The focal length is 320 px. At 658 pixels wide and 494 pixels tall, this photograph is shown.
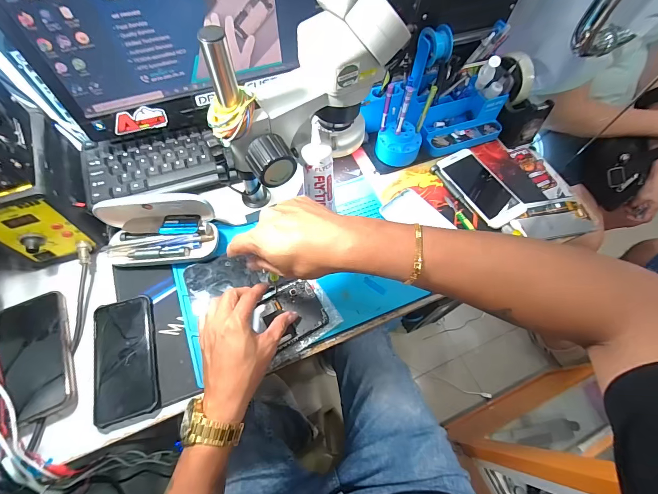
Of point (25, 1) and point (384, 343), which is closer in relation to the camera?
point (25, 1)

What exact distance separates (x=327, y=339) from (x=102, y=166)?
0.417 metres

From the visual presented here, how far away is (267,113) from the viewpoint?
14.23 inches

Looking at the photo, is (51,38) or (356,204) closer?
(51,38)

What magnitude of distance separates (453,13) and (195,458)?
2.224 ft

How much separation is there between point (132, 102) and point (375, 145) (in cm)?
37.2

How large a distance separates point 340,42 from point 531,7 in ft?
1.571

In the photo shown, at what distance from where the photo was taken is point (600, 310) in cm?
23.3

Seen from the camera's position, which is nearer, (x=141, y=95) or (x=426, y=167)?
(x=141, y=95)

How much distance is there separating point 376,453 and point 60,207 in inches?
21.84

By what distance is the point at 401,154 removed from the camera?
54.3 cm

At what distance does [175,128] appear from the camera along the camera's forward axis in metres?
0.509

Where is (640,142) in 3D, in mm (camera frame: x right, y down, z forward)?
(714, -240, 734)

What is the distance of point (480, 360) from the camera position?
1223 millimetres

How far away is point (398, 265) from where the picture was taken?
271 millimetres

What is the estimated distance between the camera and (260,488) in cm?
49.4

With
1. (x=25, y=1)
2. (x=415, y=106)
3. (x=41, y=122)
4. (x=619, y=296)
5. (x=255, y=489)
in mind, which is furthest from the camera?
(x=415, y=106)

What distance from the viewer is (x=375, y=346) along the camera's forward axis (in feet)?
1.924

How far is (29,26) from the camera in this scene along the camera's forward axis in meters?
0.331

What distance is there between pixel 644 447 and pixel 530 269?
12.3cm

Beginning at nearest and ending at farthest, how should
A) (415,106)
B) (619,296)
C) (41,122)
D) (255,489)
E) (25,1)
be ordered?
(619,296) → (25,1) → (41,122) → (255,489) → (415,106)

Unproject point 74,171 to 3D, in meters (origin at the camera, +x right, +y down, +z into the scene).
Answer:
(-0.361, -0.107, 0.454)

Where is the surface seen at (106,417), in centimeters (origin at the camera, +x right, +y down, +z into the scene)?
(-26.0, 19.9, 37.3)
